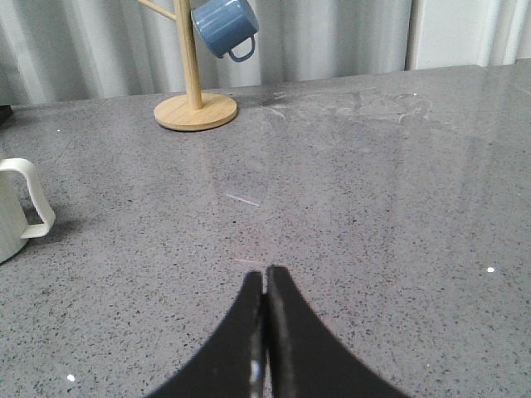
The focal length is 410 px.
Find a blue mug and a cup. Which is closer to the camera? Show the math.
Blue mug: at (226, 22), depth ≈ 52.4 cm
Cup: at (15, 231), depth ≈ 36.7 cm
Comparison: 36.7 < 52.4
Closer: cup
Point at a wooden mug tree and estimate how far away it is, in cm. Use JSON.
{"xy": [196, 111], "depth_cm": 61.4}
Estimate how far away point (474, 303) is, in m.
0.293
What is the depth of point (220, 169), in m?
0.483
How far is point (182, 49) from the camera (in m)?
0.566
